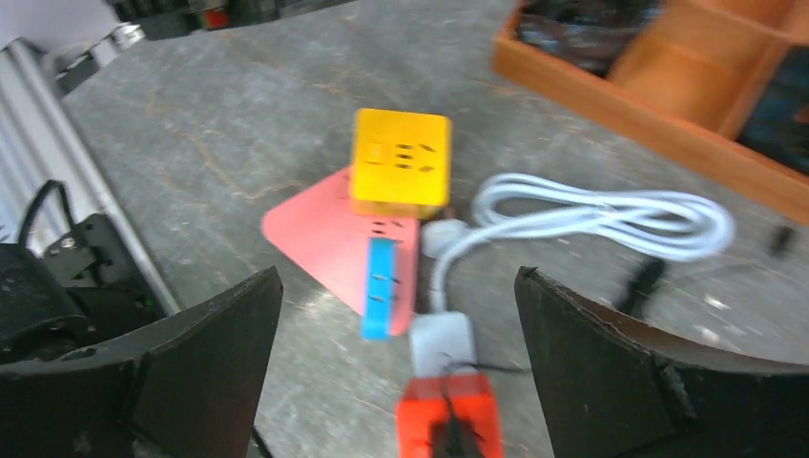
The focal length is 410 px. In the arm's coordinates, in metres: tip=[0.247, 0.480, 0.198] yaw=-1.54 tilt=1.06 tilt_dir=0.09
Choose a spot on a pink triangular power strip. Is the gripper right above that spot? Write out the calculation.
Pink triangular power strip: pixel (313, 228)
Spot straight below the gripper: (425, 289)
Error right in the picture ≈ -0.082 m
Error up in the picture ≈ 0.044 m
Picture right, in the arm's axes = (cos(yaw), sin(yaw)) = (cos(-1.54), sin(-1.54)) = (0.031, -1.000)
Picture up, in the arm's axes = (-sin(yaw), cos(yaw)) = (1.000, 0.031)
Move = error right · picture right + error up · picture up = -0.082 · (0.031, -1.000) + 0.044 · (1.000, 0.031) = (0.041, 0.083) m
New position = tip + move = (0.247, 0.480) + (0.041, 0.083) = (0.288, 0.563) m
Length of the move = √(0.041² + 0.083²) = 0.093 m
Lined up (within 0.02 m)? 0.093 ≥ 0.02, so no
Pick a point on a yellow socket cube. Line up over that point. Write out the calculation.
Yellow socket cube: pixel (400, 155)
Spot straight below the gripper: (425, 289)
Error right in the picture ≈ -0.011 m
Error up in the picture ≈ 0.080 m
Picture right, in the arm's axes = (cos(yaw), sin(yaw)) = (cos(-1.54), sin(-1.54)) = (0.031, -1.000)
Picture up, in the arm's axes = (-sin(yaw), cos(yaw)) = (1.000, 0.031)
Move = error right · picture right + error up · picture up = -0.011 · (0.031, -1.000) + 0.080 · (1.000, 0.031) = (0.080, 0.013) m
New position = tip + move = (0.247, 0.480) + (0.080, 0.013) = (0.327, 0.493) m
Length of the move = √(0.080² + 0.013²) = 0.081 m
Lined up to begin with (within 0.02 m)? 0.081 ≥ 0.02, so no
